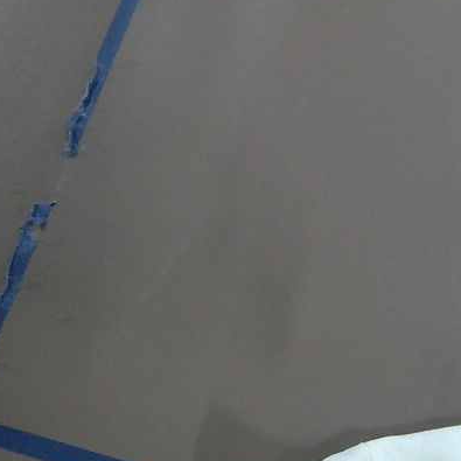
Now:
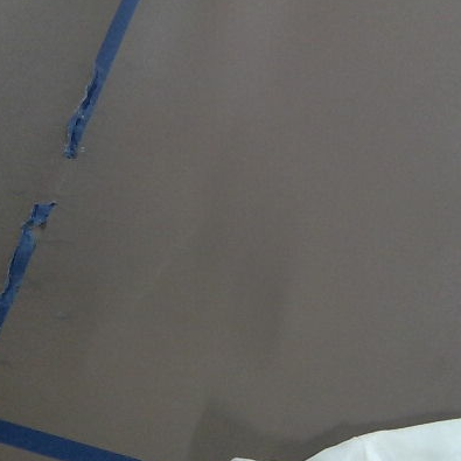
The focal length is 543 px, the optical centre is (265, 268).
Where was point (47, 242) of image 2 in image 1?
[47, 242]
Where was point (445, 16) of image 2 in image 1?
[454, 11]
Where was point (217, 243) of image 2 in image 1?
[221, 244]
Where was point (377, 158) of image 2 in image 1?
[385, 156]
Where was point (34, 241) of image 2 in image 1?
[34, 241]
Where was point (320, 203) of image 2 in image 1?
[326, 203]
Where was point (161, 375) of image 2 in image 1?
[164, 379]
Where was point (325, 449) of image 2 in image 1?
[331, 456]
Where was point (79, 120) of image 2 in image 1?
[80, 118]
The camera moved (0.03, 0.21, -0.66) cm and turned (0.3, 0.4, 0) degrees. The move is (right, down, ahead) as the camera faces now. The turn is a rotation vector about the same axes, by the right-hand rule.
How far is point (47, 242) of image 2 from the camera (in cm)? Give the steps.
Same point in image 1: (47, 242)
Lens distortion: small
Without the rotation = (47, 242) rotated by (-0.3, -0.4, 0) degrees = (43, 245)
Disparity in x = 43 − 47 = -4 px, too small to triangulate
Depth ≈ 28.5 cm
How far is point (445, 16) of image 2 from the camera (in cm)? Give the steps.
Same point in image 1: (454, 11)
Lens distortion: small
Without the rotation = (454, 11) rotated by (-0.3, -0.4, 0) degrees = (449, 15)
Disparity in x = 449 − 445 = 4 px, too small to triangulate
Depth ≈ 34.1 cm
